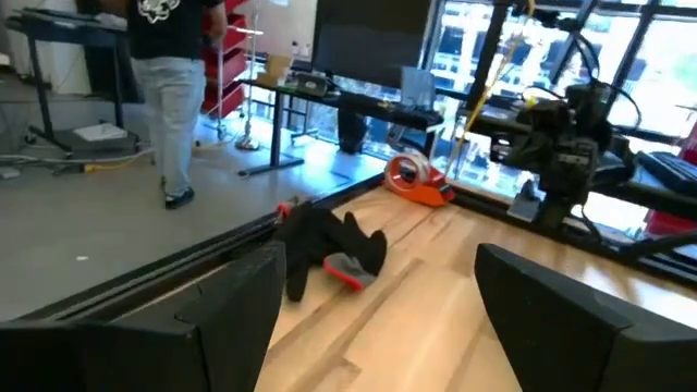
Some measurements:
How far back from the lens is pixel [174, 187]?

210.4 centimeters

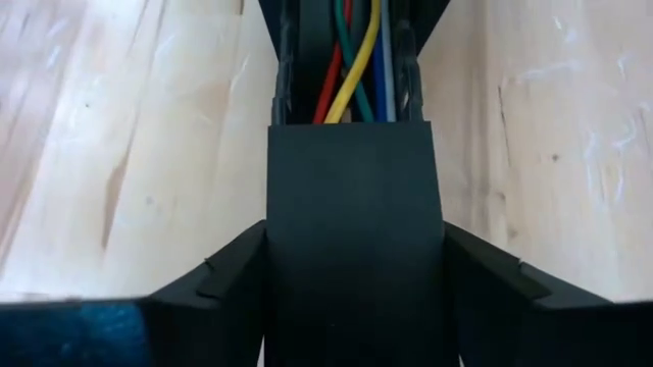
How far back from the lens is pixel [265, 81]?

17.9 centimeters

